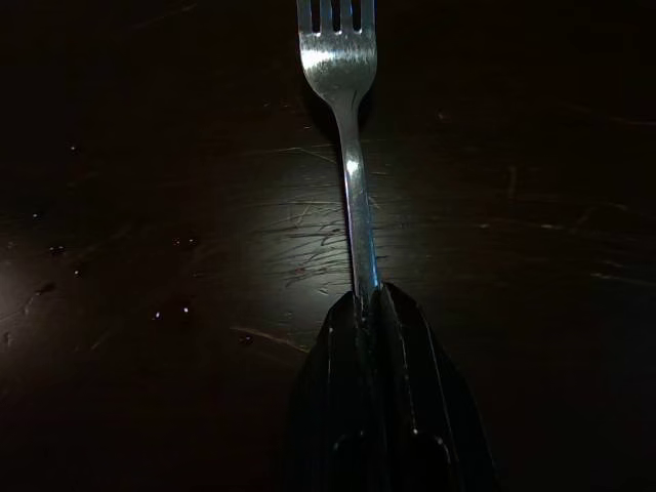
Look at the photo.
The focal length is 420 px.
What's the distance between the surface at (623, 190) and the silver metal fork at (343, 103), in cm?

8.4

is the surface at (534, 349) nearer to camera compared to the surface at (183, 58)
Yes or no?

yes

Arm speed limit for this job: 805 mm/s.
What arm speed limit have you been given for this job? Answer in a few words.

805 mm/s

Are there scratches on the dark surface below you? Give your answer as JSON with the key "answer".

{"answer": "yes"}

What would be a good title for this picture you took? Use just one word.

Fork

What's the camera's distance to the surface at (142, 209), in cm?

12.2

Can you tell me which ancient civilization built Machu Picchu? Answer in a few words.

The Inca civilization

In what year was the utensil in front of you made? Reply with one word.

Unknown

